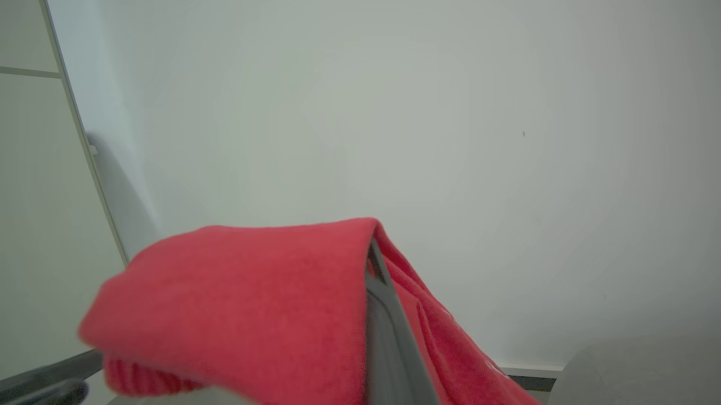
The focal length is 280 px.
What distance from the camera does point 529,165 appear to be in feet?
1.676

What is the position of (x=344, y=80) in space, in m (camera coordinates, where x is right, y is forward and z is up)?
(-0.032, 0.568, 0.296)

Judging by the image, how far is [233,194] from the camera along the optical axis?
755 mm

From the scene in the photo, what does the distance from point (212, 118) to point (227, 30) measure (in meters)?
0.206

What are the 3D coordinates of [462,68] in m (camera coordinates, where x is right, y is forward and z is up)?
(0.187, 0.496, 0.282)

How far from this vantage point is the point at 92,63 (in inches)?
30.20

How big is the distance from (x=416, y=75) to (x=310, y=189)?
0.340 metres

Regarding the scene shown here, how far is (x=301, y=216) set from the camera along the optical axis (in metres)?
0.706

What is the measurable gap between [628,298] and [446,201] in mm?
410

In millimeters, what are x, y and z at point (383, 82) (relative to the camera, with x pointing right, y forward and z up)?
(48, 546, 281)

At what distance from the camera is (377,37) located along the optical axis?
0.523m

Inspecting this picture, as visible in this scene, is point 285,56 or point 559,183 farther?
point 285,56

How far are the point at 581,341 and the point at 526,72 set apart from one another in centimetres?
56.9

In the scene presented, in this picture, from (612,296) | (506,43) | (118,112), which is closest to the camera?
(506,43)

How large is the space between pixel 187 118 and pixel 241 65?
0.737 feet

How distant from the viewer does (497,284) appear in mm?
601

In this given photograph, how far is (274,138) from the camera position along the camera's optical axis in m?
0.661

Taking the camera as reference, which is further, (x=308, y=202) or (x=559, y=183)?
(x=308, y=202)

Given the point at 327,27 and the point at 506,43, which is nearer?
the point at 506,43

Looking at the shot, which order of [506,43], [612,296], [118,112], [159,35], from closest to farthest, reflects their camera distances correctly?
[506,43] < [612,296] < [159,35] < [118,112]

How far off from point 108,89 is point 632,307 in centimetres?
143.5

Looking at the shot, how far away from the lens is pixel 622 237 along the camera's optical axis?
19.53 inches

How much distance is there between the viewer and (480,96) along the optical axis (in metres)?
0.501
